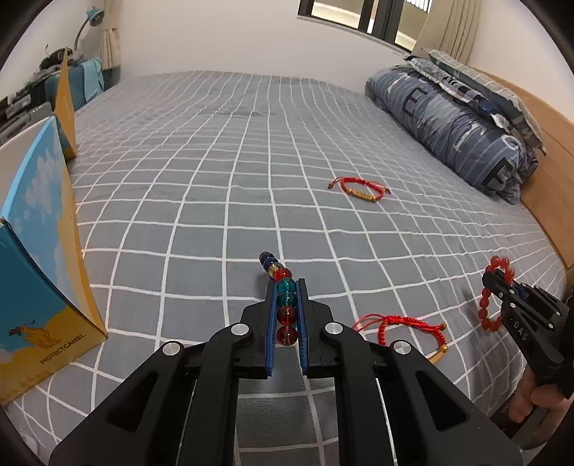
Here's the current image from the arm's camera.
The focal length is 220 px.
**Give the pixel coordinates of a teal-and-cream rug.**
No teal-and-cream rug visible

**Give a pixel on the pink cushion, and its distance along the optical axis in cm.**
Not in the image

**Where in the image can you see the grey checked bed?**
(215, 171)

